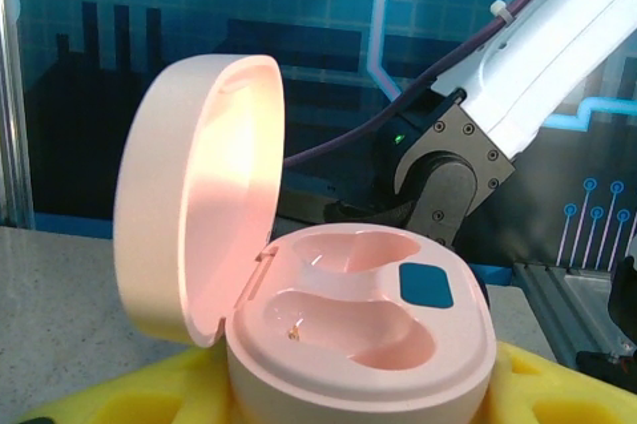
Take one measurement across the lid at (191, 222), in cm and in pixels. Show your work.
Actual size: about 4.1 cm
Edges: (170, 339), (222, 56)
Size in pixels = sqrt((222 - 170)^2 + (339 - 56)^2) = 288 px
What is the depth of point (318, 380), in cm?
6.5
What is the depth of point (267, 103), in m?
0.103
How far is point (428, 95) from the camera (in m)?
0.327
